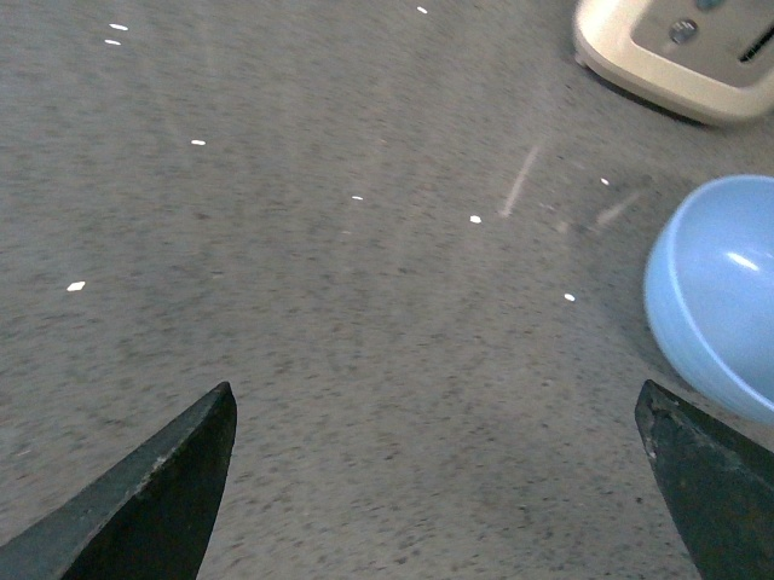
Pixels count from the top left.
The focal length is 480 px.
how far left-right is the blue bowl at (710, 262) relative to the hand 19.0 cm right
how far do I still have to push forward to be even with the blue bowl at (710, 262) 18.7 cm
